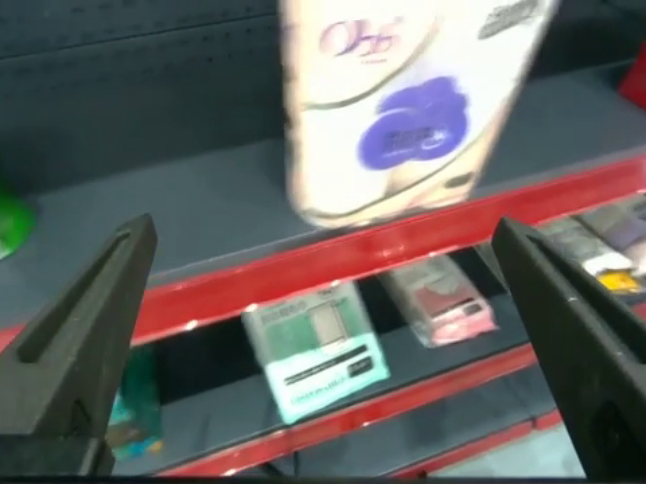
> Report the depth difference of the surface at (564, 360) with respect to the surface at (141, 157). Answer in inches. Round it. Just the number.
-12
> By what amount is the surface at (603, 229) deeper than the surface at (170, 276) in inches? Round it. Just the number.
23
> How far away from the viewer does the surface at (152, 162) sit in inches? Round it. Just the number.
16
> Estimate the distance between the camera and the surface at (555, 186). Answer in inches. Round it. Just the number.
16
